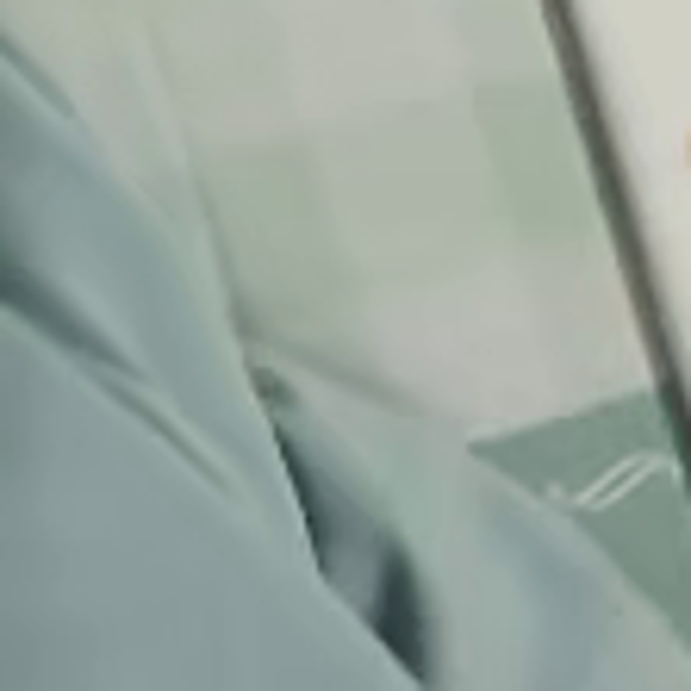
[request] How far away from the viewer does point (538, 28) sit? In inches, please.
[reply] 14.2 inches
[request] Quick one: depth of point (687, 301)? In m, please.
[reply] 0.372 meters
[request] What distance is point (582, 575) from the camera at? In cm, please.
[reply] 35.9 centimeters
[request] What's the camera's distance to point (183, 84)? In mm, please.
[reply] 333 millimeters
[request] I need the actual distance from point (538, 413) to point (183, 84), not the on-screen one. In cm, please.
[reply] 11.7 centimeters
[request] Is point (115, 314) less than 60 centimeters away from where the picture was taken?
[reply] Yes
